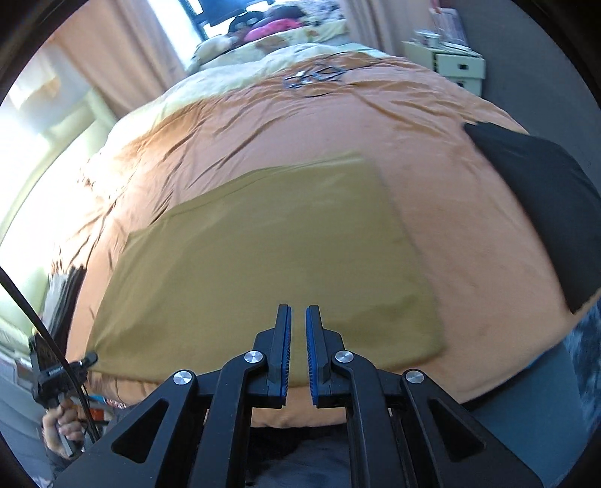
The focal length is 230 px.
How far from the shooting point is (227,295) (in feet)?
1.15

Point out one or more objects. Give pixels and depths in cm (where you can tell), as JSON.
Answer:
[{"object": "tan cloth", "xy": [263, 255]}, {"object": "dark garment", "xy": [545, 203]}, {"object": "blanket", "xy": [470, 225], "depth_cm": 29.7}]

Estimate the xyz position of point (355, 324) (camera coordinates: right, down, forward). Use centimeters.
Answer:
(7.4, 8.4, 26.6)

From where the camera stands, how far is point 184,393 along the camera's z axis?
0.06 metres

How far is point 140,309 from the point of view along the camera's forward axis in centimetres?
40.1

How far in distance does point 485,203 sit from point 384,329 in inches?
11.84

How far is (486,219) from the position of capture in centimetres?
29.1

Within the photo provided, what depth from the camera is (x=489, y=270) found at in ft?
0.81

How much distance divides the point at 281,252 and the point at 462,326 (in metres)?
0.29

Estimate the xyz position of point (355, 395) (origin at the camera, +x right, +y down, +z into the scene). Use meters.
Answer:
(0.019, 0.044, 0.062)

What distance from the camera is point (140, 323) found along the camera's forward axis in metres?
0.38

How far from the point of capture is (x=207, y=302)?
0.36m

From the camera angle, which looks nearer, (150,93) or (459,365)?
(459,365)

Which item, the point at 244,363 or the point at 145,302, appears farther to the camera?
the point at 145,302

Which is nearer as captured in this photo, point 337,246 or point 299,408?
point 299,408

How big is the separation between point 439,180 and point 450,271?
191mm

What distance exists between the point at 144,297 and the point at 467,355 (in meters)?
0.57

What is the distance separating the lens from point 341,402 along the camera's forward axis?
0.07 m
